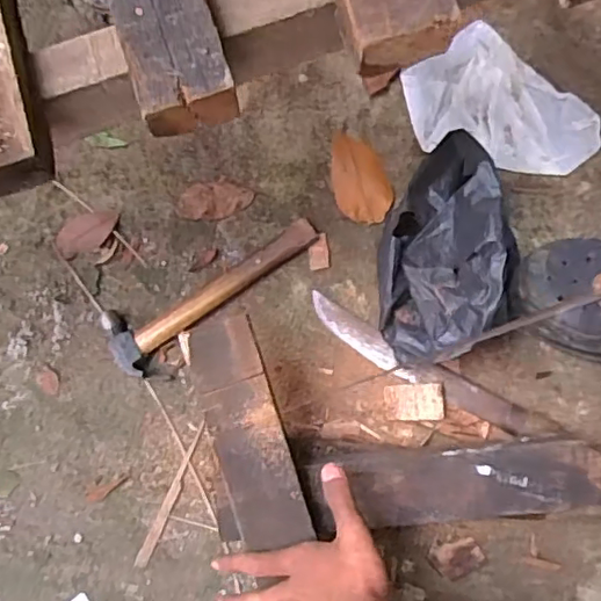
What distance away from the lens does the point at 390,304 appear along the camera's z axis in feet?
2.103

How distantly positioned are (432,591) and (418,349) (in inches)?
9.42

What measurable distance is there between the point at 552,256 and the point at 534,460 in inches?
8.06

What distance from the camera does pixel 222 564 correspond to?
0.545 meters

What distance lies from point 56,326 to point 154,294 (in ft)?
0.358

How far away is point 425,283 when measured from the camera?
0.642 m

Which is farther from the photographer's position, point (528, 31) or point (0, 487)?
point (528, 31)

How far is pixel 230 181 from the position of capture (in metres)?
0.742

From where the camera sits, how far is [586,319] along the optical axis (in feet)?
2.044

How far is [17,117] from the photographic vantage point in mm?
412

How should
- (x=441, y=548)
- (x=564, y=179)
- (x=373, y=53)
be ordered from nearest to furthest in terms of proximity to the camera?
(x=373, y=53) < (x=441, y=548) < (x=564, y=179)

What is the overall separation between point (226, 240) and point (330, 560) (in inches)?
14.46

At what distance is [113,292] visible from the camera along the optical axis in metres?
0.720

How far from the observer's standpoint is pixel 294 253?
2.297 ft

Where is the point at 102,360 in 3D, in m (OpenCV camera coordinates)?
(-0.209, 0.063, 0.704)

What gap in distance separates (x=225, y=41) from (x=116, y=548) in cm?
49.2

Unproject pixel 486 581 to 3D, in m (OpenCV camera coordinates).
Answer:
(0.183, 0.276, 0.641)

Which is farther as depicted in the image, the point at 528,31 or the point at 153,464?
the point at 528,31

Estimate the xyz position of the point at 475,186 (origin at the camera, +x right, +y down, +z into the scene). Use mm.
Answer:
(162, -106, 615)

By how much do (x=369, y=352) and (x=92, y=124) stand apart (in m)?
0.353

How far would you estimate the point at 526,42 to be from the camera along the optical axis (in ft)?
2.509

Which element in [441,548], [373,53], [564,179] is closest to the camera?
[373,53]

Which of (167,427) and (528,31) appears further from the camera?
(528,31)
